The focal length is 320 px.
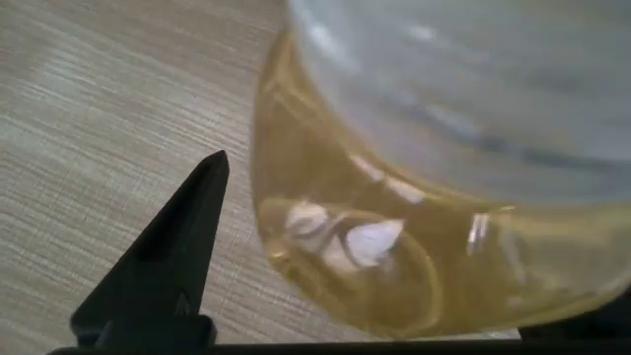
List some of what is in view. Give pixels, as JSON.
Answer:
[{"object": "bottle", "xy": [415, 197]}]

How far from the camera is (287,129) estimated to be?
18.9cm

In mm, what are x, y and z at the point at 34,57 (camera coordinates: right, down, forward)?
(-193, -82, 221)

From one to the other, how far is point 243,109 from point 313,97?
0.146ft

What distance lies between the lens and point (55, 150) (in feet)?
0.659

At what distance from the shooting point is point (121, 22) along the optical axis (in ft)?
0.738

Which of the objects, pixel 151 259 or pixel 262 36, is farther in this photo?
pixel 262 36

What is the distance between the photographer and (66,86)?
0.213m

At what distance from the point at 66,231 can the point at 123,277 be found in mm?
154

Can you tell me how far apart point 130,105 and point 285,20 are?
116 mm

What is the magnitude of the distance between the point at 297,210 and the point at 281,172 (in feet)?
0.080

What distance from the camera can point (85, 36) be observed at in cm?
22.3

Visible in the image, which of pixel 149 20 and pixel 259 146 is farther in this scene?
pixel 149 20

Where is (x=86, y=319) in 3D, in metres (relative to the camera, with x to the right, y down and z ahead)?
(-0.045, 0.029, 0.063)

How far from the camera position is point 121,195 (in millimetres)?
191

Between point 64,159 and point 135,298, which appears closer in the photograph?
point 135,298

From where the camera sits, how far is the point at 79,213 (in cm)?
18.9

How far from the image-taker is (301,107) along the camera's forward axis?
0.636ft
